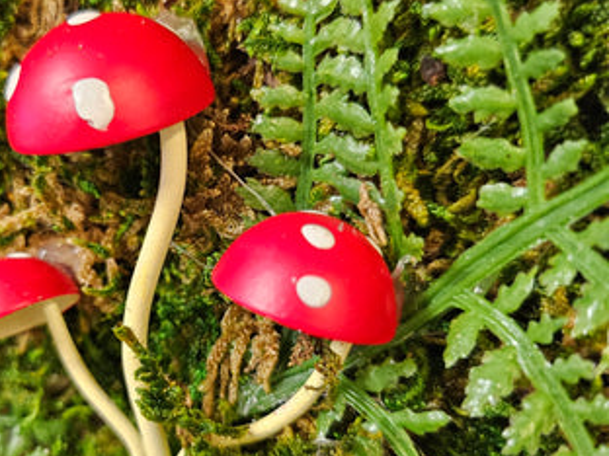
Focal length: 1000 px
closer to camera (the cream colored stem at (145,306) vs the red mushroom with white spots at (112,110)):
The red mushroom with white spots.
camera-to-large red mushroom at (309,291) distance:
12.3 cm.
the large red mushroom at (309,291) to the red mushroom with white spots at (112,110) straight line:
3.6 cm.
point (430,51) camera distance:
14.2 cm.
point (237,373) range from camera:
15.5 cm.
